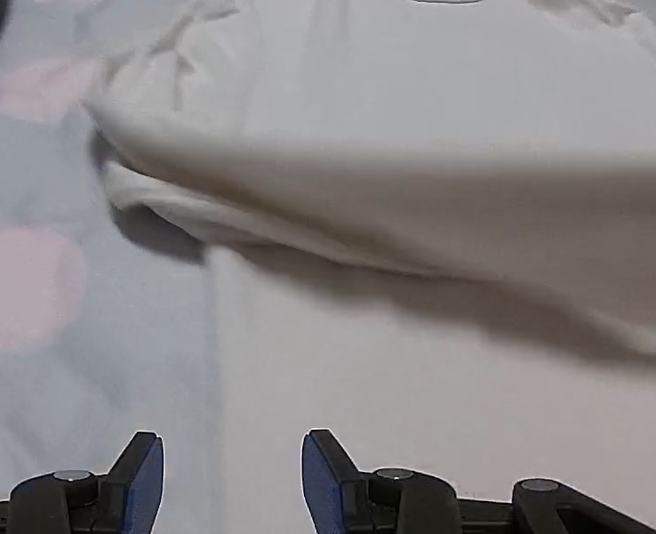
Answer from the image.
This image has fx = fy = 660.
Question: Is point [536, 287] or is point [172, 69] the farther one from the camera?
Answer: Point [172, 69]

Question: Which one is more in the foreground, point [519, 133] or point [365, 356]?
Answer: Point [365, 356]

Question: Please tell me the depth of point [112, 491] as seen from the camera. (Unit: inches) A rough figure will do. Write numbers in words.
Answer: Four inches

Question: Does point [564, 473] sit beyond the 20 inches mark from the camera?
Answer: No

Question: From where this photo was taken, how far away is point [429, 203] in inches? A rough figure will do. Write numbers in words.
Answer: Eleven inches

